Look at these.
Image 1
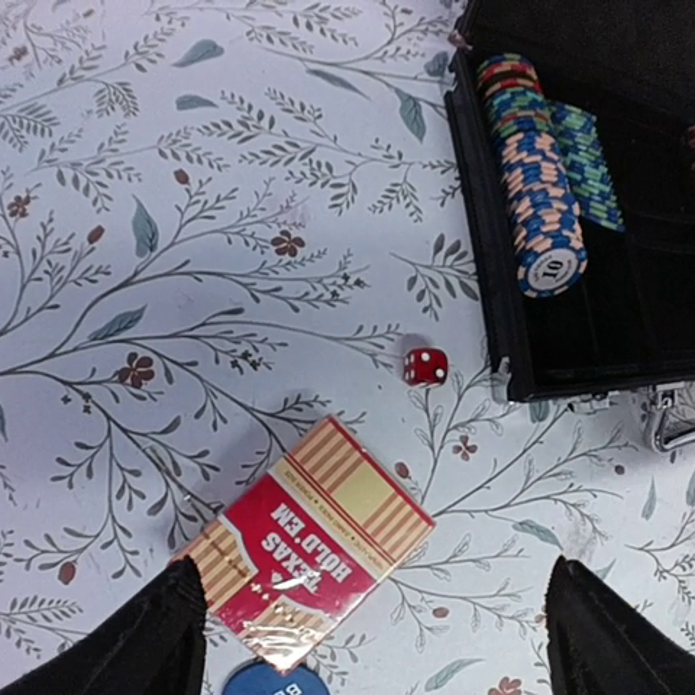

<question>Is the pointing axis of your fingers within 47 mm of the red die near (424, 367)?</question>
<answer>yep</answer>
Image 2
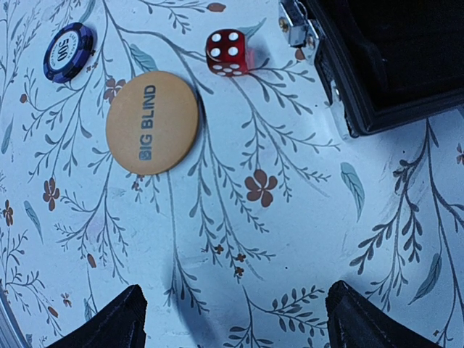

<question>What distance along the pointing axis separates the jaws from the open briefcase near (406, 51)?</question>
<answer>34 mm</answer>
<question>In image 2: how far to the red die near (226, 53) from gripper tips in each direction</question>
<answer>left by 4 mm, up by 91 mm, forward by 36 mm</answer>
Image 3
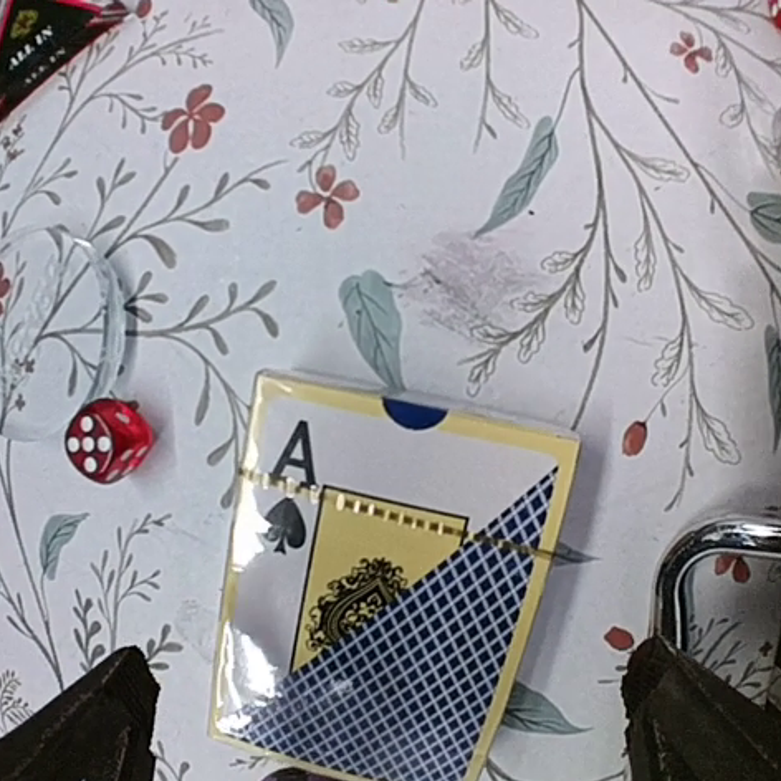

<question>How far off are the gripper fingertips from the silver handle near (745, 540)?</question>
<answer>77 mm</answer>
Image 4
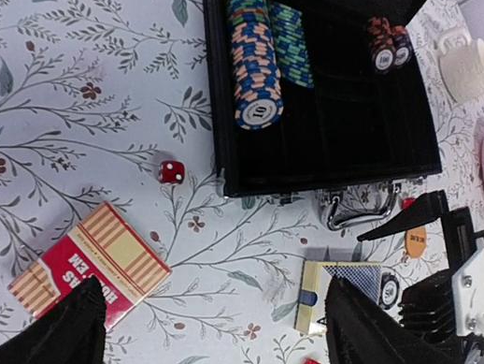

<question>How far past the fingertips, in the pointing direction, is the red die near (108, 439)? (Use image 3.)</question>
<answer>43 mm</answer>
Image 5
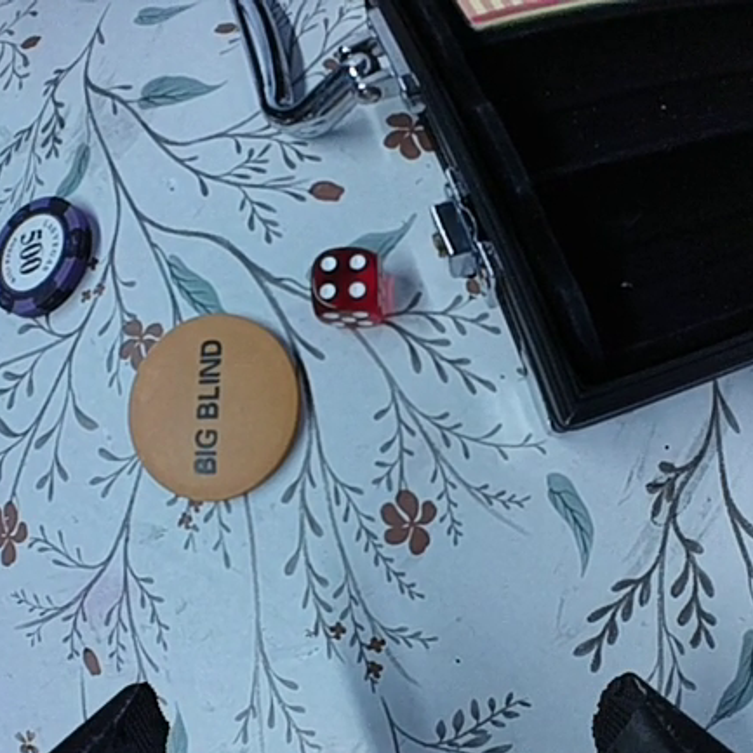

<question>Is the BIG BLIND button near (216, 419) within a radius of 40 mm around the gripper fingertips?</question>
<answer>nope</answer>
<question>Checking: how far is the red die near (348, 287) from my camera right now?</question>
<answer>134 mm</answer>
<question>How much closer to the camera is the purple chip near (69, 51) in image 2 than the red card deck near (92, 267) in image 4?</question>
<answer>67 mm</answer>
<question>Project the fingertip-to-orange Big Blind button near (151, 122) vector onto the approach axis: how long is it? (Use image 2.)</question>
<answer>43 mm</answer>
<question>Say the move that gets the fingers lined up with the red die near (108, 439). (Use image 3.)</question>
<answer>left by 66 mm, up by 26 mm</answer>
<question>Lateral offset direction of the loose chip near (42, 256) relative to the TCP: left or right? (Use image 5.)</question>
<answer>left</answer>
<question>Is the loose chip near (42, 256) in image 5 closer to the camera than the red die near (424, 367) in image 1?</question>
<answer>yep</answer>
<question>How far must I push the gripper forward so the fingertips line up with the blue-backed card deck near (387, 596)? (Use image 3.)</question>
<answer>17 mm</answer>
